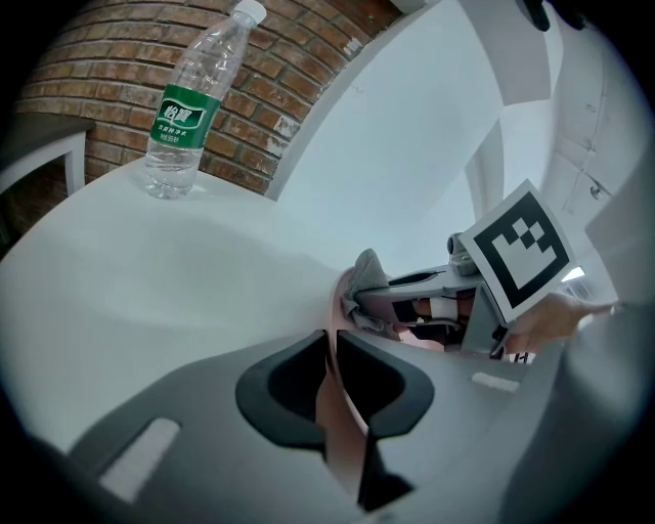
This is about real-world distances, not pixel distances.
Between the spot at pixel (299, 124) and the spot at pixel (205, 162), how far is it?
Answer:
0.280 metres
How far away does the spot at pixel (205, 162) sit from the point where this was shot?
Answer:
0.313 metres
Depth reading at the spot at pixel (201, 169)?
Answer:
0.321 metres
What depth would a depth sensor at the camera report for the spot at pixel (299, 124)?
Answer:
0.336 metres
